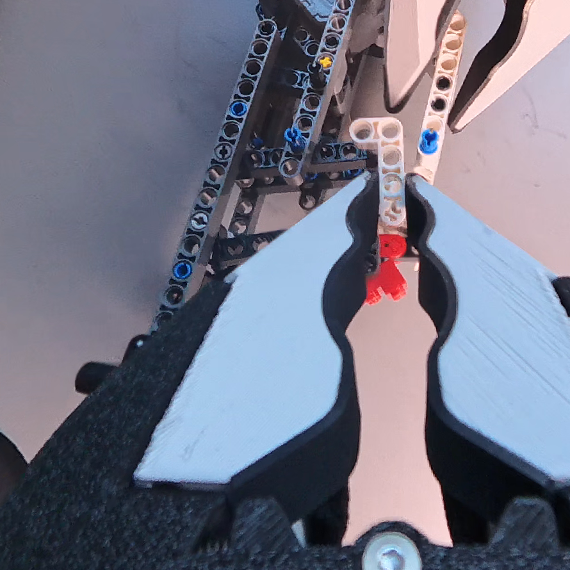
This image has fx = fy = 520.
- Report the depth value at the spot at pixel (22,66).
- 240 millimeters.
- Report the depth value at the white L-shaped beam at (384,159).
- 144 millimeters.
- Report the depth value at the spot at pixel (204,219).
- 170 millimeters.
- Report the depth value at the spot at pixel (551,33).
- 141 millimeters.
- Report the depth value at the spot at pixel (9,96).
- 240 millimeters.
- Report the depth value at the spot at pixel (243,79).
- 172 millimeters.
